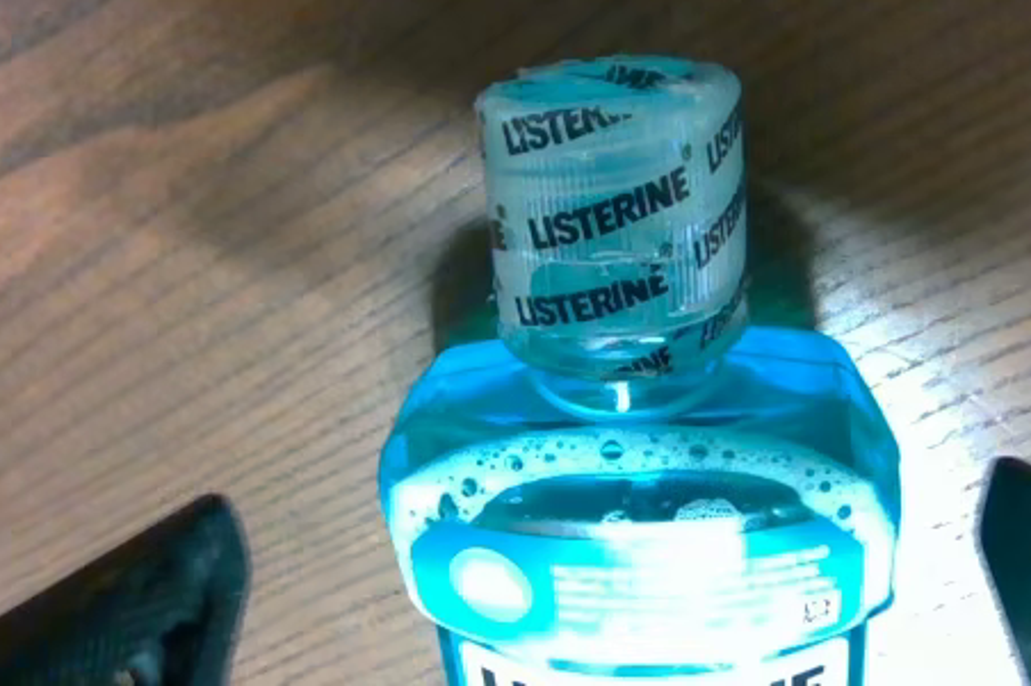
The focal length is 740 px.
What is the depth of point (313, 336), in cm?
12.9
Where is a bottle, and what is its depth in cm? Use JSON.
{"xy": [637, 472], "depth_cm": 9.0}
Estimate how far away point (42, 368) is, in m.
0.136
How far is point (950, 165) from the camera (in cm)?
10.9
